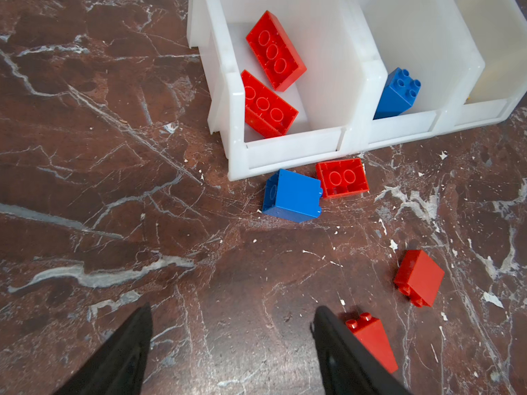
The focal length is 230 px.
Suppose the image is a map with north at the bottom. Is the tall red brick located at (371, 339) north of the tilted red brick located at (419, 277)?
Yes.
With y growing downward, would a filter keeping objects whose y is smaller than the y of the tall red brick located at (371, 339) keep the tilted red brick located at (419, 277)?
Yes.
